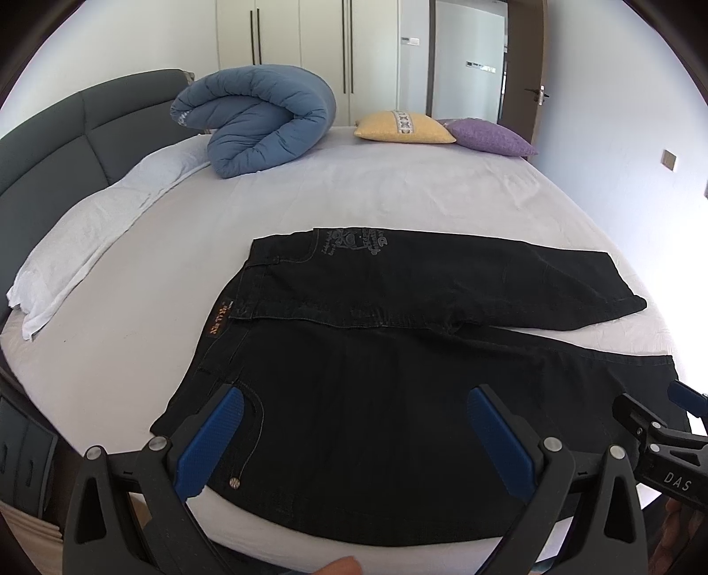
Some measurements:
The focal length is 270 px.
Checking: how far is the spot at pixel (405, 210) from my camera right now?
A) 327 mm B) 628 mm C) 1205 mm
B
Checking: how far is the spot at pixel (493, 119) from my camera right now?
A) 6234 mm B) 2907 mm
B
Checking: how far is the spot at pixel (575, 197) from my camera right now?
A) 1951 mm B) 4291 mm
A
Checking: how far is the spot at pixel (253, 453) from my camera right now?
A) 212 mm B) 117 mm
A
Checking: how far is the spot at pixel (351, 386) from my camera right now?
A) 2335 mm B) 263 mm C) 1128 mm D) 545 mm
B
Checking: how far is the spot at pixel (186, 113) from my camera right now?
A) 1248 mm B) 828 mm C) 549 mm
B
